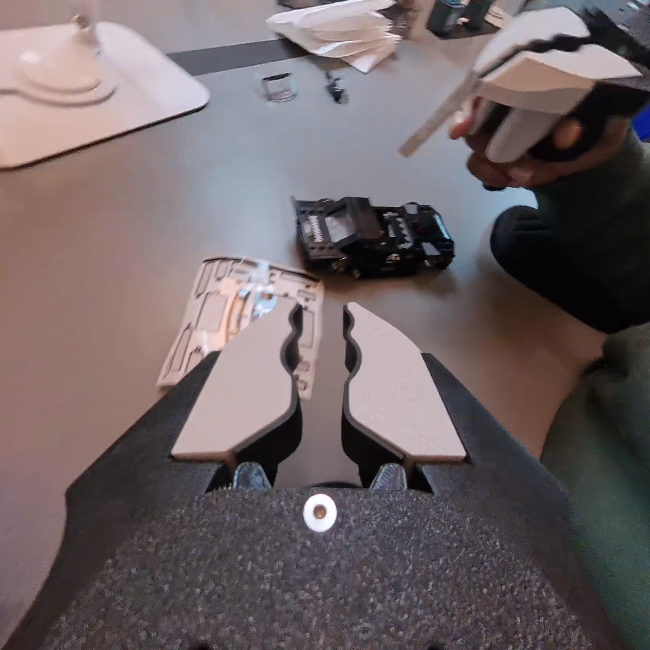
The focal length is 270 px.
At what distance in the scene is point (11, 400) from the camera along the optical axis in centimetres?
15.6

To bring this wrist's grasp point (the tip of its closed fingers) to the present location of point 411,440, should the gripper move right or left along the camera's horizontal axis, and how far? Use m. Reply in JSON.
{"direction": "right", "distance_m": 0.022}

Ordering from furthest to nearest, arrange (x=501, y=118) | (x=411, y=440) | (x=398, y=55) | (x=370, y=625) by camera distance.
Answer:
(x=398, y=55)
(x=501, y=118)
(x=411, y=440)
(x=370, y=625)

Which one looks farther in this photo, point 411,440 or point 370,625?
point 411,440

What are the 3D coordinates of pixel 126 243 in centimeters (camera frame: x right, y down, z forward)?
(-15.6, -6.4, 21.4)

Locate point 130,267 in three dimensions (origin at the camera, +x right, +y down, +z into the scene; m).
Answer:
(-0.148, -0.043, 0.207)

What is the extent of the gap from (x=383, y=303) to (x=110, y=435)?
21.9cm

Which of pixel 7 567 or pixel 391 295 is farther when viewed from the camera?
pixel 391 295

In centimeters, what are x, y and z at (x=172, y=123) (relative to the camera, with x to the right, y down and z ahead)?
(-15.9, -20.9, 28.3)

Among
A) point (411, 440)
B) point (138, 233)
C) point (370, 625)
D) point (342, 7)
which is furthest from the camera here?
point (342, 7)

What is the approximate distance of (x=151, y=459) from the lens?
0.199 ft

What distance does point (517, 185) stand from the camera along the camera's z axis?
22.9 centimetres

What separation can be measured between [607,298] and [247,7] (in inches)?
25.97

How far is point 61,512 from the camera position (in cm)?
14.1

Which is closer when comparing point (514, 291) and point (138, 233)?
point (138, 233)

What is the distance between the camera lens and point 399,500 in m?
0.051

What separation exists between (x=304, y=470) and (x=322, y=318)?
0.114m

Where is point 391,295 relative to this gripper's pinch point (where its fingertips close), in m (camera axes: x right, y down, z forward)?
(0.064, -0.018, 0.115)

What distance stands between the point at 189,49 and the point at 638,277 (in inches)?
22.57

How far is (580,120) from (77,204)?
350 millimetres

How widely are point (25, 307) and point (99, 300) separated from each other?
0.040 meters

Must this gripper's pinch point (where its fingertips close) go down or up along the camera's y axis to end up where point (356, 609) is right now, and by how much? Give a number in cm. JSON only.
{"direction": "down", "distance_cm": 5.0}

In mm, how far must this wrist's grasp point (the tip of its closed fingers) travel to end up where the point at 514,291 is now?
268

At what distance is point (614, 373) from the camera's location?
9.03 inches

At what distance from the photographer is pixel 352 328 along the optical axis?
0.348 feet

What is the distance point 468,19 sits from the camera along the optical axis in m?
0.728

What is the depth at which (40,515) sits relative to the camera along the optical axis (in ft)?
0.456
